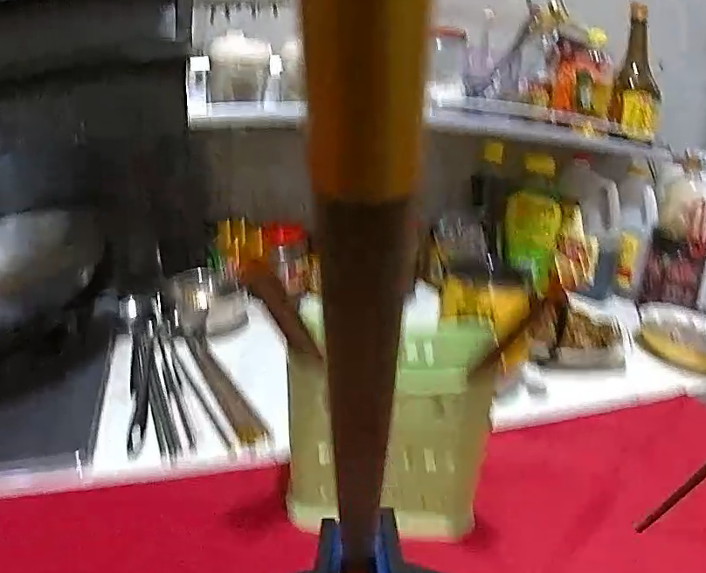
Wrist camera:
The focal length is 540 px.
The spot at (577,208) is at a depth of 883 mm.
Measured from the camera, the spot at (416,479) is 345 mm away.
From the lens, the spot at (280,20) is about 726 mm away.
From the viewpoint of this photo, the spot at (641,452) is 458 mm away.
